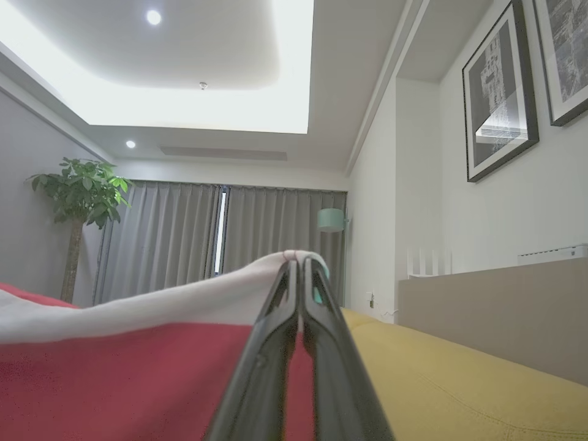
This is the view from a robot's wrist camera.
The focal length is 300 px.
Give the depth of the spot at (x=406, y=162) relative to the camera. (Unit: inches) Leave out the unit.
70.2
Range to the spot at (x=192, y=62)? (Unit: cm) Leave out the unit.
237.0
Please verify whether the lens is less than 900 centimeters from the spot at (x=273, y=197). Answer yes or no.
Yes
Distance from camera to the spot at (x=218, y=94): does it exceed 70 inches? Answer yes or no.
Yes
